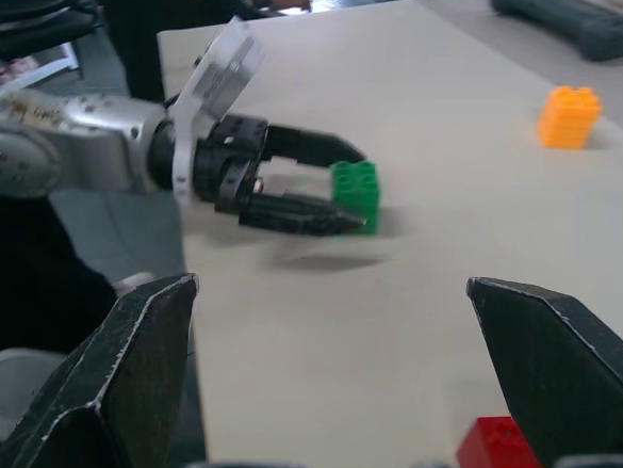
Question: If I'm looking through this camera, how far away is pixel (x=61, y=124) (m)? Leave out the unit.
Answer: 0.268

Question: Can you tell how far pixel (x=131, y=188) is from the camera (m)? Leave out the unit.
Answer: 0.295

Question: How far is pixel (x=132, y=128) from me, looking through this camera (m)? Leave out the unit.
Answer: 0.272

Question: What distance separates pixel (x=571, y=434) from the camera (m)? Leave out the unit.
Answer: 0.069

Question: quick q: pixel (x=476, y=465) farther from cam than the green cube at (x=355, y=194)?
Answer: nope

Question: Kindly provide the distance between pixel (x=571, y=434) and the green cube at (x=355, y=194). (in m) Leave out the unit.
Answer: 0.207

